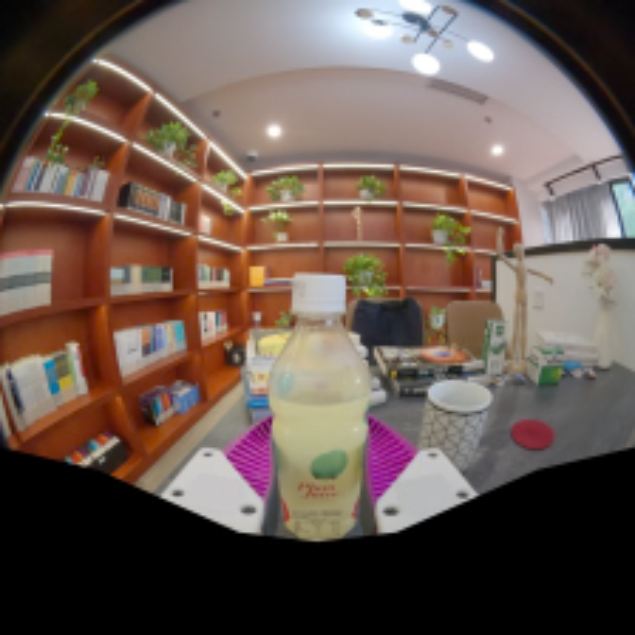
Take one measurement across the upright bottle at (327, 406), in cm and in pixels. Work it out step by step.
Real span ≈ 4.3 cm
Edge pixels: (270, 406), (367, 406)
Apparent span = 367 - 270 = 97 px
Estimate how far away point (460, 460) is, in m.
0.199
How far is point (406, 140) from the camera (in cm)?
184.7
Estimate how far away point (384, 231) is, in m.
2.418
